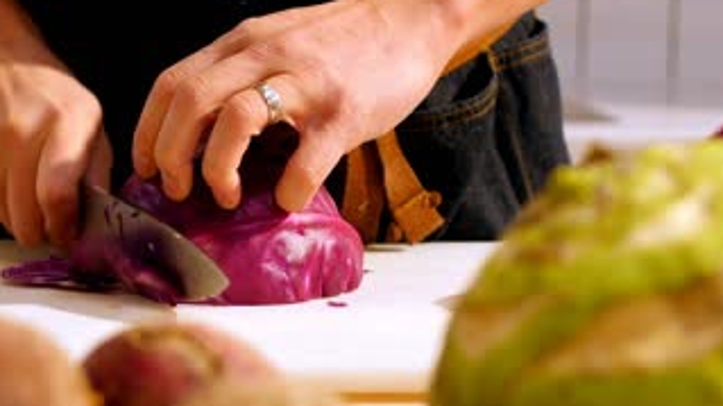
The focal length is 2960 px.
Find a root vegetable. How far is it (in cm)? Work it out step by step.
Location: (166, 366)
Edges: (89, 377), (259, 352)
Size in the image = √((259 − 89)² + (377 − 352)²) = 172 px
Actual size ≈ 6.1 cm
Distance from the camera = focal length × actual size / size in the image = 2960 × 6.1 / 172 = 105.0 cm
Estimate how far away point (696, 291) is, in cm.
99.2
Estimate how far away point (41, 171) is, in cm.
171.9
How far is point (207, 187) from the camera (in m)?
1.673
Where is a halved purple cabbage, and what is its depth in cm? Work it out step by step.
Location: (225, 239)
Edges: (3, 271), (361, 243)
Size in the image = √((361 − 3)² + (271 − 243)²) = 359 px
Actual size ≈ 20.1 cm
Distance from the camera = focal length × actual size / size in the image = 2960 × 20.1 / 359 = 165.7 cm
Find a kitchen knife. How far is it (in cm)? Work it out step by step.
Location: (152, 243)
Edges: (82, 196), (223, 289)
Size in the image = √((223 − 82)² + (289 − 196)²) = 169 px
Actual size ≈ 9.1 cm
Distance from the camera = focal length × actual size / size in the image = 2960 × 9.1 / 169 = 159.4 cm
